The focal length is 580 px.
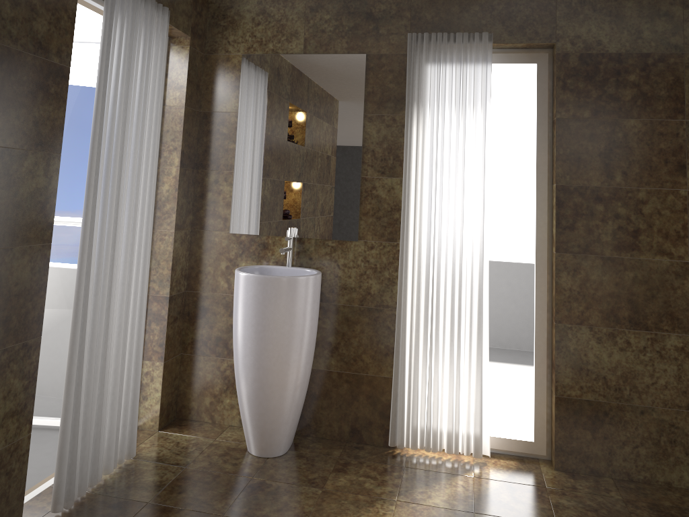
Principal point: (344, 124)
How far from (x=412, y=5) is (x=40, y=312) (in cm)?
240

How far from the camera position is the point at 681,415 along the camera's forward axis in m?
2.83

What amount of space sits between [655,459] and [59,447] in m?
2.72

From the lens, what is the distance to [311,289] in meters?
2.97

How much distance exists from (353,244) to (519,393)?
195 centimetres

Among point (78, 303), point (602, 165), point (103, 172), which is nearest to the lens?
point (78, 303)

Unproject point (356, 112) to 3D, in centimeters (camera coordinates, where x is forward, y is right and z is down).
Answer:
(335, 7, -7)

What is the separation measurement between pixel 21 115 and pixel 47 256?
1.88ft

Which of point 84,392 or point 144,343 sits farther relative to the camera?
point 144,343

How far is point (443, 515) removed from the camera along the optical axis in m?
2.45

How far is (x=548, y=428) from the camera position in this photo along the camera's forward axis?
3.06 m

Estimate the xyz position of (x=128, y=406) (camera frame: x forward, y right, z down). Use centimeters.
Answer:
(280, -104, 136)

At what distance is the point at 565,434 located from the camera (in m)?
2.93

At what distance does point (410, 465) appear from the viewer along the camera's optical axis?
2893 mm

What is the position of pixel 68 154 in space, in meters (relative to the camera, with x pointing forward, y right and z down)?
(3.36, -1.60, 0.17)

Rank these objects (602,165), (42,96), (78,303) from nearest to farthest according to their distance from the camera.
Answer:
(42,96) < (78,303) < (602,165)

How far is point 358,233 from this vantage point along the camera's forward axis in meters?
3.26

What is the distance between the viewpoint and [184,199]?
3384 millimetres

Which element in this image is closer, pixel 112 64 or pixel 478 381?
pixel 112 64

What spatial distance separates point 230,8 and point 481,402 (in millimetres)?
2644

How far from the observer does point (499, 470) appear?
288 cm

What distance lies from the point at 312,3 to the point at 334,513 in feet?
8.50

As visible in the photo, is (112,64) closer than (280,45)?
Yes
